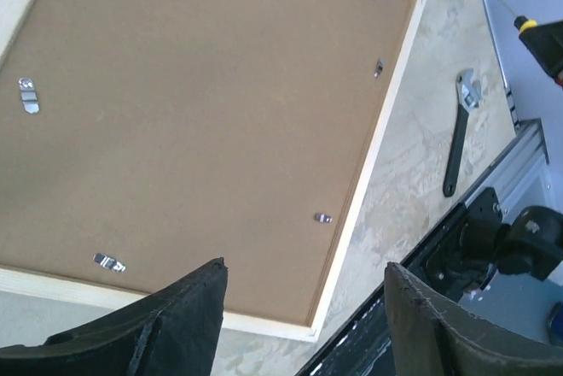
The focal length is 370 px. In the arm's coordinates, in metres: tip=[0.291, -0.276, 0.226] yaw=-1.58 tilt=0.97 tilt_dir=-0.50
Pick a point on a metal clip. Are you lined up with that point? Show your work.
Metal clip: pixel (29, 98)
Going straight down, the gripper lands at: (181, 230)
Error right in the image: about -0.102 m
Error up in the image: about 0.095 m
Image right, in the arm's axes = (cos(yaw), sin(yaw)) = (cos(-1.58), sin(-1.58)) = (-0.009, -1.000)
Image up, in the arm's axes = (-sin(yaw), cos(yaw)) = (1.000, -0.009)
Move = error right * image right + error up * image up = -0.102 * (-0.009, -1.000) + 0.095 * (1.000, -0.009) = (0.096, 0.101) m
New position = tip + move = (0.291, -0.276) + (0.096, 0.101) = (0.387, -0.175) m
Length of the move = sqrt(0.096^2 + 0.101^2) = 0.139 m
Lined up (within 0.02 m)? 0.139 >= 0.02, so no
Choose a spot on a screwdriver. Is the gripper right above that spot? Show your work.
Screwdriver: pixel (524, 23)
Going straight down, the gripper lands at: (181, 230)
Error right in the image: about 0.337 m
Error up in the image: about 0.227 m
Image right, in the arm's axes = (cos(yaw), sin(yaw)) = (cos(-1.58), sin(-1.58)) = (-0.009, -1.000)
Image up, in the arm's axes = (-sin(yaw), cos(yaw)) = (1.000, -0.009)
Move = error right * image right + error up * image up = 0.337 * (-0.009, -1.000) + 0.227 * (1.000, -0.009) = (0.224, -0.339) m
New position = tip + move = (0.291, -0.276) + (0.224, -0.339) = (0.515, -0.615) m
Length of the move = sqrt(0.224^2 + (-0.339)^2) = 0.406 m
Lined up (within 0.02 m)? 0.406 >= 0.02, so no
